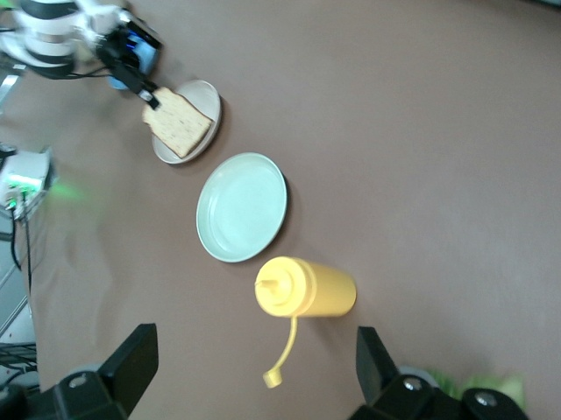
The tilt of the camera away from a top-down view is 36 deg.
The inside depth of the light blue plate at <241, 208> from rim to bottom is 17 mm.
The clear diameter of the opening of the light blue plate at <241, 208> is 186 mm.
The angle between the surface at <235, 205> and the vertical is 88 deg.
